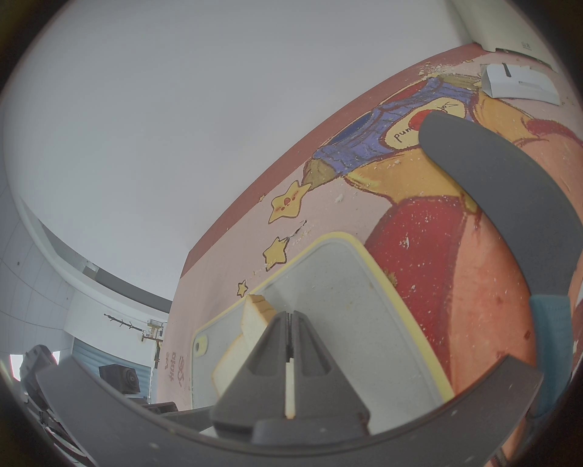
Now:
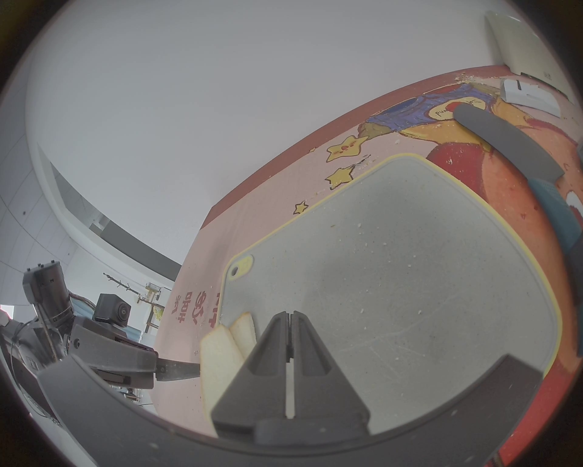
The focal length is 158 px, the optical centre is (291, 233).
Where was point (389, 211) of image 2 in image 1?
hidden
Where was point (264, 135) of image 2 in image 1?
[217, 181]
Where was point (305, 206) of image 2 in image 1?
[245, 288]
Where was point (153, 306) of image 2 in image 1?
[158, 341]
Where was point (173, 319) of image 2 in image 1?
[166, 375]
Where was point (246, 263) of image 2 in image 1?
[203, 342]
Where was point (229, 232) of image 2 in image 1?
[196, 295]
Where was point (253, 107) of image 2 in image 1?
[199, 155]
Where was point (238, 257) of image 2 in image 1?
[198, 333]
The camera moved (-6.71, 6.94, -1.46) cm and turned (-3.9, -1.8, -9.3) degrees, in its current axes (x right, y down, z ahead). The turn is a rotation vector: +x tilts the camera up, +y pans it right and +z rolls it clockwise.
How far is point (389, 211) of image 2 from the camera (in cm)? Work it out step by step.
In image 1: hidden, so can't triangulate
Estimated depth ≈ 10.3 cm
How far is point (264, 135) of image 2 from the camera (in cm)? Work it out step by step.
In image 1: (217, 181)
Lens distortion: too large to triangulate
Estimated depth ≈ 33.3 cm
